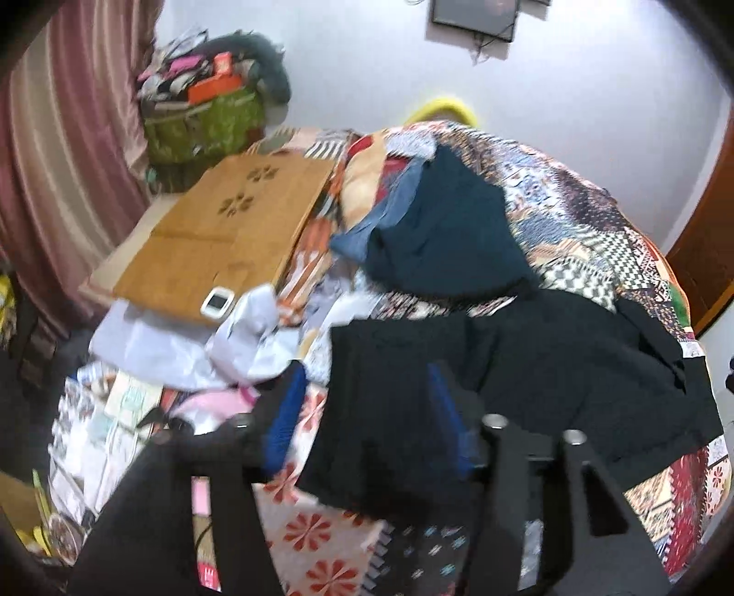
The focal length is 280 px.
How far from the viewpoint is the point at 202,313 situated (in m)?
0.347

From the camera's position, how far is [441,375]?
0.347 feet

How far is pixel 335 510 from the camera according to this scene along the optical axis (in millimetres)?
182

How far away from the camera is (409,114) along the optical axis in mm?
1267

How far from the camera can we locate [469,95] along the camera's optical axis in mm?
1117

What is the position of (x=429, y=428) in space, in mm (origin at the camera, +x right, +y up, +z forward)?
(50, -111, 212)

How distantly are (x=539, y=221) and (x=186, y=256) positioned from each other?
670 mm

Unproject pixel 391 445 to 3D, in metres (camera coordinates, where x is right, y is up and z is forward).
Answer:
(0.018, -0.123, 0.207)

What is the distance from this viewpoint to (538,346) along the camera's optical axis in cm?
24.0

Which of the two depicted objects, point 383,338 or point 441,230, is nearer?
point 383,338

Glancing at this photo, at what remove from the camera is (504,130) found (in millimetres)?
1222

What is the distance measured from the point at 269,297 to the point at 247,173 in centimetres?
41.8

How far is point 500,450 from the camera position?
62 millimetres

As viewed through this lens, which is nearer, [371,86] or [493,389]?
[493,389]

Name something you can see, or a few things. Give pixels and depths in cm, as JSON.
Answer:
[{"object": "patchwork bedspread", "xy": [574, 219], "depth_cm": 55.8}, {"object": "black pants", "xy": [528, 385], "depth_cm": 21.7}, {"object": "dark teal garment", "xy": [450, 242], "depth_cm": 41.8}, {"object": "wooden lap table", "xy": [230, 238], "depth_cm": 45.2}]

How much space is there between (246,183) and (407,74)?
1.106 metres

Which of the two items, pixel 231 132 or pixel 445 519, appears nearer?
pixel 445 519

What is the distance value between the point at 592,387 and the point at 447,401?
0.716 ft
